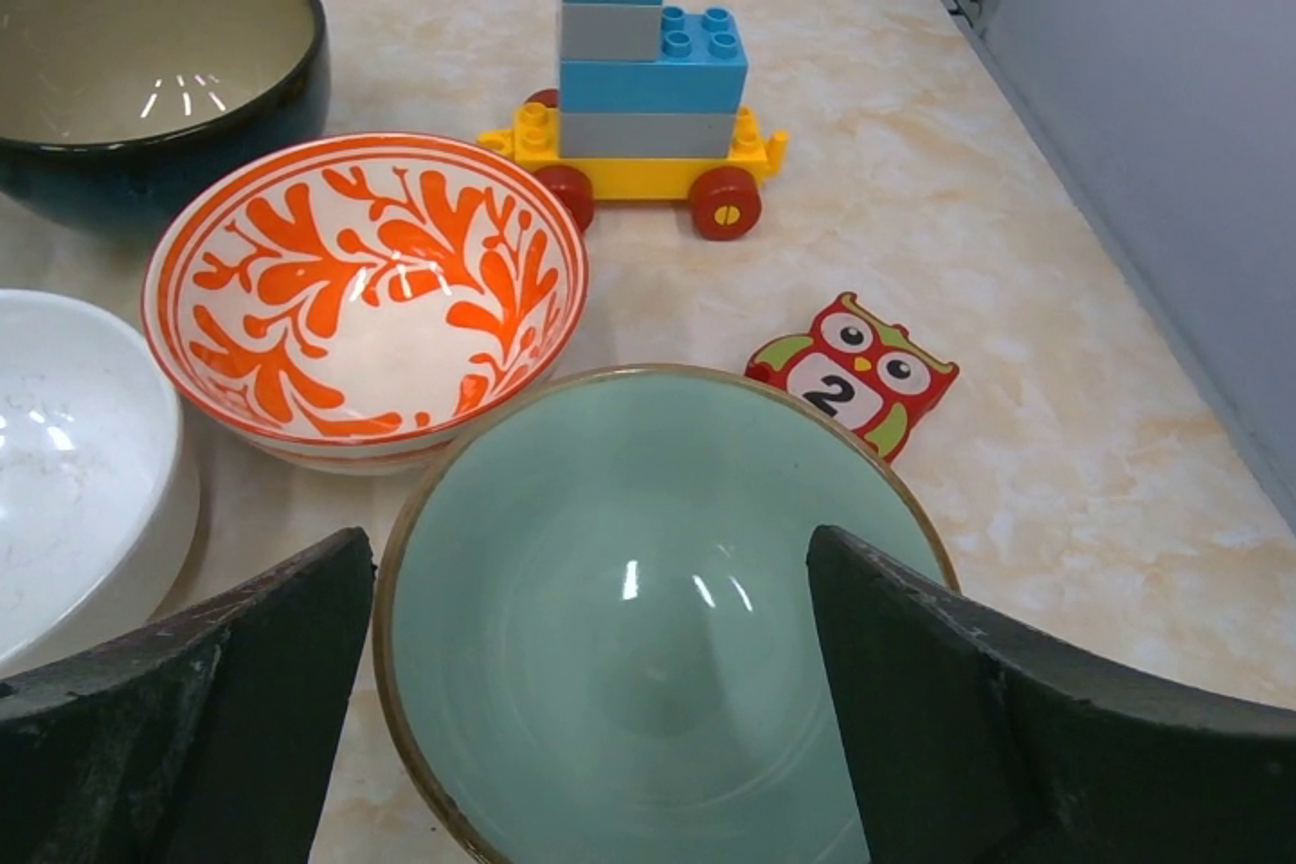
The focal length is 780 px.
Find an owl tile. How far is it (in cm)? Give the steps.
Location: (852, 368)
Edge pixels: (799, 333), (924, 415)
Apparent size = sqrt((924 - 799)^2 + (415 - 333)^2) = 149 px
True size: about 4.8 cm
Distance = focal length * true size / apparent size = 780 * 4.8 / 149 = 25.1 cm
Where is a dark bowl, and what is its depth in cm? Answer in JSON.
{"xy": [99, 103], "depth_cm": 27.5}
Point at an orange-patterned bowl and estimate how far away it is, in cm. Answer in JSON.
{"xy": [366, 292], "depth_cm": 25.3}
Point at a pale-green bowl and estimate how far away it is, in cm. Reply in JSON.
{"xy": [609, 711], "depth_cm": 19.2}
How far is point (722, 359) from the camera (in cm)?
27.5
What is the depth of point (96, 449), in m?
0.214
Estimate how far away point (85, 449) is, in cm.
21.4
